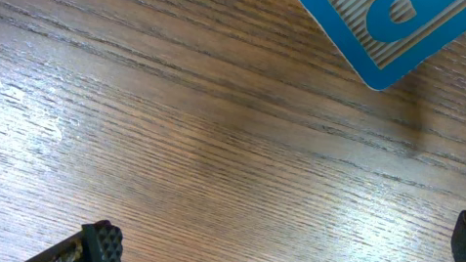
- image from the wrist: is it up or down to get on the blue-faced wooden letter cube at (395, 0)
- Up.
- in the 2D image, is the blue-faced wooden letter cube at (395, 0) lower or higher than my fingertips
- Higher.
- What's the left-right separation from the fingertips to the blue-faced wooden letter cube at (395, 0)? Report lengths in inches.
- 0.9 inches right.
